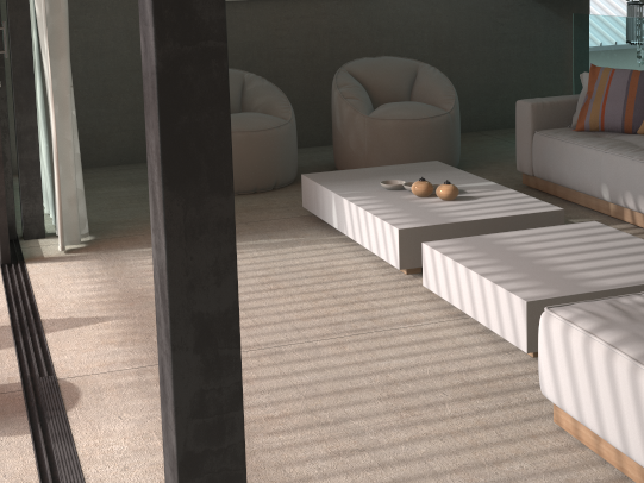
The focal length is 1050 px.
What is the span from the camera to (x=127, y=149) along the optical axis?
8.13 meters

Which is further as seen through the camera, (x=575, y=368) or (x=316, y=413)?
(x=316, y=413)

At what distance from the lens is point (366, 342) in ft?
14.2

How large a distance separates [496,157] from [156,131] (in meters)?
6.48

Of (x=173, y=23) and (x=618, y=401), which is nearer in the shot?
(x=173, y=23)

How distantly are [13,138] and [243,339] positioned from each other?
4.12 m

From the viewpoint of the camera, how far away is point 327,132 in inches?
341

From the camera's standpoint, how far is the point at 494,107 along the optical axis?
9.12 meters

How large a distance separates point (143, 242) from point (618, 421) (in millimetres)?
3370

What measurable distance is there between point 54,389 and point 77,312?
2.88ft

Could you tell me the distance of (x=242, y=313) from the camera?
4.70m

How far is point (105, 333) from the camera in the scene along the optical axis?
4.50 metres

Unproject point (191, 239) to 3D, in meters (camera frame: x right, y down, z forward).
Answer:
(-0.22, 0.00, 1.75)

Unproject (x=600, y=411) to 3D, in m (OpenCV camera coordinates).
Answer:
(0.81, 0.49, 3.20)

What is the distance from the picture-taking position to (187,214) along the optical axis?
1.74 meters

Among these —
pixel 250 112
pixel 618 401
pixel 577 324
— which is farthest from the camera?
pixel 250 112

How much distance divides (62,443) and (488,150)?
5.38 metres

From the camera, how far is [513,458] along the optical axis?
335cm

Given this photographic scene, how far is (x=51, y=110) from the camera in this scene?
18.1 ft

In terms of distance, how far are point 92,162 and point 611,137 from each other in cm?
387

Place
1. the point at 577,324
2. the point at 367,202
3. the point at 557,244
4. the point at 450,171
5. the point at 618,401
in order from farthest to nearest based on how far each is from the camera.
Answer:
the point at 450,171 → the point at 367,202 → the point at 557,244 → the point at 577,324 → the point at 618,401

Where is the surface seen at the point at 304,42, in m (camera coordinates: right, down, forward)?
(-0.14, -1.61, 8.39)

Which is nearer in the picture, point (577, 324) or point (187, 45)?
point (187, 45)
